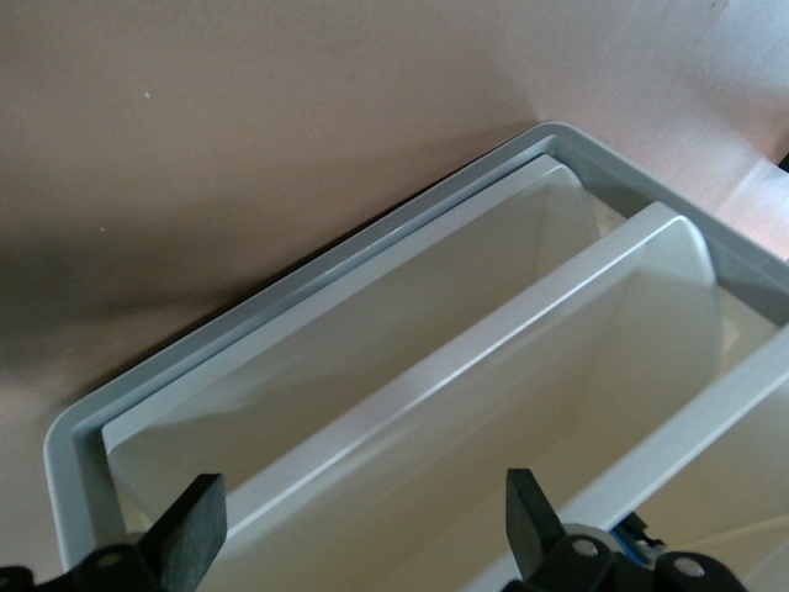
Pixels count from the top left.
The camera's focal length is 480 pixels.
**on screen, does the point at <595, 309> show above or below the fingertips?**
above

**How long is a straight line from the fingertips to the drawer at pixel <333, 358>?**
8.5 centimetres

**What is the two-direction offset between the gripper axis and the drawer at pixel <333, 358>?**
2.2 centimetres to the left, 2.7 centimetres up

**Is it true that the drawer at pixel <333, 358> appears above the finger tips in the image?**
yes

